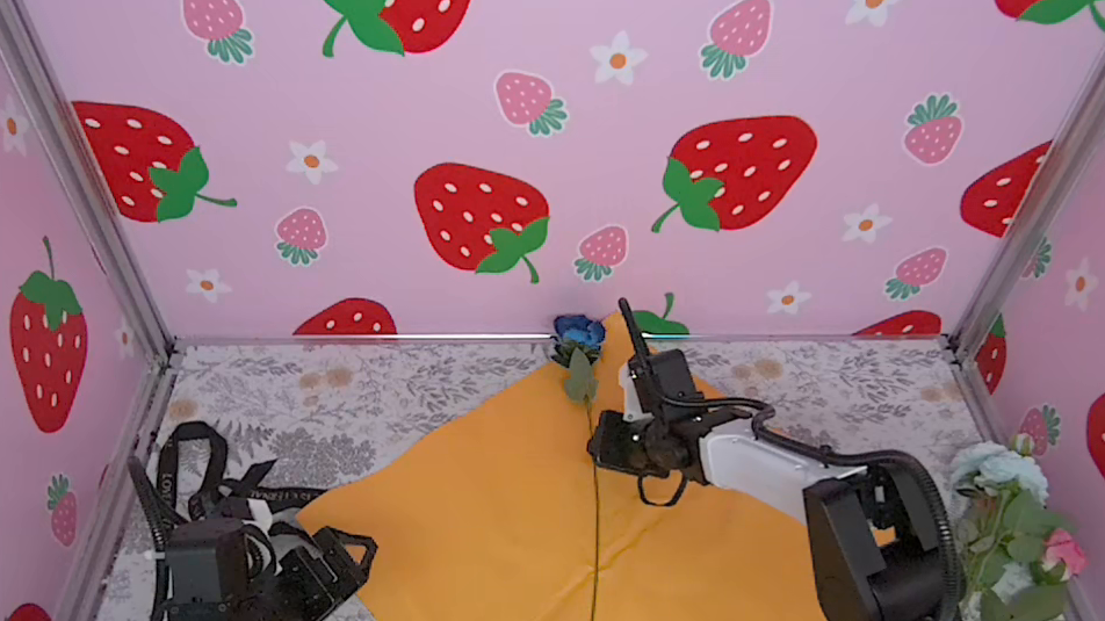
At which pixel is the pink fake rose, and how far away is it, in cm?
(1062, 557), 96.1 cm
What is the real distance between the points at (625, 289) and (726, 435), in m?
0.47
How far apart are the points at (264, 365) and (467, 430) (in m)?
0.32
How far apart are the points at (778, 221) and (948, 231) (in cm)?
23.7
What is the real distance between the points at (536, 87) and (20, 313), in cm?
63.8
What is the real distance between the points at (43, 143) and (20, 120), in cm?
4.0
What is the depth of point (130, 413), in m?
1.22
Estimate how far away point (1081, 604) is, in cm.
102.8
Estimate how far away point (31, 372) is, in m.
0.97
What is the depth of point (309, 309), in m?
1.24
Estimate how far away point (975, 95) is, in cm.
100.4
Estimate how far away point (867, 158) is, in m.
1.07
